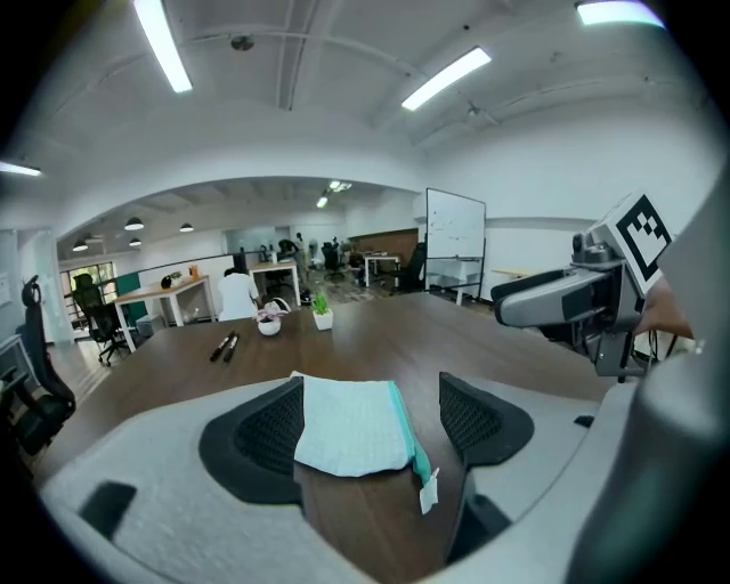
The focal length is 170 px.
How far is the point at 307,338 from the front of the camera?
1.426ft

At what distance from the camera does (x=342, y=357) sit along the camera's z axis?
35.9 cm

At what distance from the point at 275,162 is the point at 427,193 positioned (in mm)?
2207

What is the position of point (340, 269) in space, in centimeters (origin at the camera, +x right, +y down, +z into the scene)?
(-99.3, -71.2, 545.0)

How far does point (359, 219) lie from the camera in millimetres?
5417

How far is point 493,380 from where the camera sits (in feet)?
0.856

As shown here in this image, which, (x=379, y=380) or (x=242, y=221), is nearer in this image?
(x=379, y=380)

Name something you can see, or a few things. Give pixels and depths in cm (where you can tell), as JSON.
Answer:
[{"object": "white pull tag", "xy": [431, 493]}, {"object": "zipper", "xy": [400, 418], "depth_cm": 19.8}]

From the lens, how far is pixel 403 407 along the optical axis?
0.216 metres

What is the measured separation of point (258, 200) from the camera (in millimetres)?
4241

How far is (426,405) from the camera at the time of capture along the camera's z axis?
0.759ft

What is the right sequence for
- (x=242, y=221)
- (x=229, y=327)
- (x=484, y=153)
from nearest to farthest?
(x=229, y=327), (x=484, y=153), (x=242, y=221)

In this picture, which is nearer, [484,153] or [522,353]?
[522,353]

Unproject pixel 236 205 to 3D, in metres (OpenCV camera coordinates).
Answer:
(-4.015, -2.570, 4.053)

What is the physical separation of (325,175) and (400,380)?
297.6 cm

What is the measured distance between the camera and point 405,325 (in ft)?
1.632

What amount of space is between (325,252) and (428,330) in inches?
192.50

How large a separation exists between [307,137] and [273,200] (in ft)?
9.989
